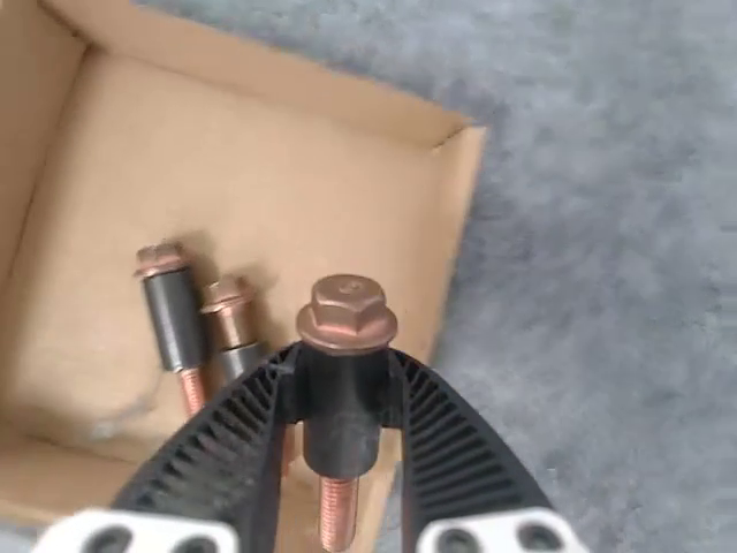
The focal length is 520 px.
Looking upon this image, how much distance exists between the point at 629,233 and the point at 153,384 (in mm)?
196

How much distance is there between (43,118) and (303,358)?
0.517ft

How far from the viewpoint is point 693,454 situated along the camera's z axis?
8.04 inches

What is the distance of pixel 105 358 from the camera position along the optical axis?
19.9 centimetres

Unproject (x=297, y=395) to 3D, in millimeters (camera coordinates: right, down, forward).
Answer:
(-18, 26, 114)

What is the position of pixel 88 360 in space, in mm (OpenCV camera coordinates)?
(-111, 32, 199)

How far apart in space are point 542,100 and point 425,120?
0.061 metres

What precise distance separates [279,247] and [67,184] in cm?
8.6

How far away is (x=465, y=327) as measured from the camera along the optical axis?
205 mm

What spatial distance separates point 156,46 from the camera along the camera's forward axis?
0.194 metres

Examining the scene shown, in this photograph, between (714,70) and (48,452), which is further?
(714,70)

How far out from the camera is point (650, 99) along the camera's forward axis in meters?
0.215

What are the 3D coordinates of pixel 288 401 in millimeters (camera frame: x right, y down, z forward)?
(-20, 27, 111)

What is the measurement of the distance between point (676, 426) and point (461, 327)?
9.3 cm

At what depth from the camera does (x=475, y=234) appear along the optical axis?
0.684 ft

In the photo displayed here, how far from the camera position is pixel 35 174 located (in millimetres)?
196

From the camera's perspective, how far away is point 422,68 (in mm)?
213

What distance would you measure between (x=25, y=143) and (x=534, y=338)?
0.671 feet

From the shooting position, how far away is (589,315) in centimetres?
20.7
